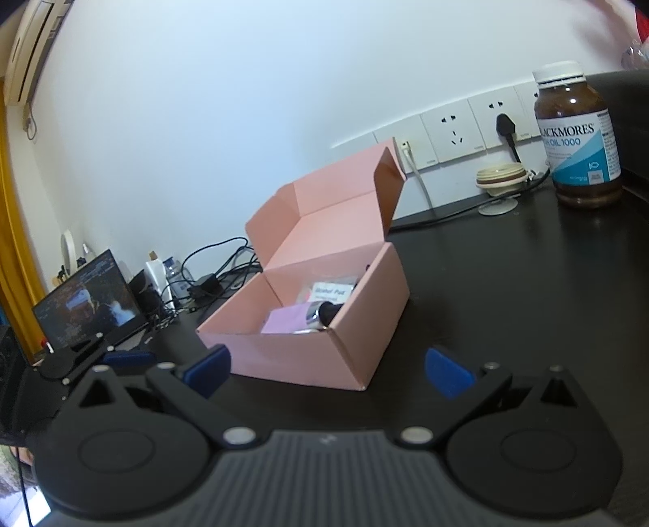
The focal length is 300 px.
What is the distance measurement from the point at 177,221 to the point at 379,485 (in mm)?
831

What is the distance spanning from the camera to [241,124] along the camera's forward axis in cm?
54.3

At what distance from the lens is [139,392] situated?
75 millimetres

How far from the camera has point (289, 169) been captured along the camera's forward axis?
55.3cm

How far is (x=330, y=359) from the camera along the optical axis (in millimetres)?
189

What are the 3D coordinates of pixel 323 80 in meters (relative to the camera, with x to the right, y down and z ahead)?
(-0.005, -0.342, 0.446)

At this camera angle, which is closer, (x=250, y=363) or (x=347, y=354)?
(x=347, y=354)

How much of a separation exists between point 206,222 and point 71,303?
477mm

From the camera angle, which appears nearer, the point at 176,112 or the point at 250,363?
the point at 250,363

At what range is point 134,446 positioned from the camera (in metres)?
0.045

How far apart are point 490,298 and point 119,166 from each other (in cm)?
100.7

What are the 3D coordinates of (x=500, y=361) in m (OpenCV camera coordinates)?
(0.108, 0.053, 0.159)

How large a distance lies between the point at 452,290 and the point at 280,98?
465mm

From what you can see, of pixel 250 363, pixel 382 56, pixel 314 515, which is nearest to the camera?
pixel 314 515

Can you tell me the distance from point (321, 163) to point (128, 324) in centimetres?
65.1

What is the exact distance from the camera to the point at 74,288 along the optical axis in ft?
2.050

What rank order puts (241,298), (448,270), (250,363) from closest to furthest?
(250,363)
(448,270)
(241,298)

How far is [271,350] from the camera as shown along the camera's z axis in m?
0.219

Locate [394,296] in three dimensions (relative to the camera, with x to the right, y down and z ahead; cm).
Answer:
(5.6, 1.7, 24.4)

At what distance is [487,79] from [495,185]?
0.595 ft

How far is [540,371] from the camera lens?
135 mm

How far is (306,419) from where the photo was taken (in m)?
0.195

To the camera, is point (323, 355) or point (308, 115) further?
point (308, 115)
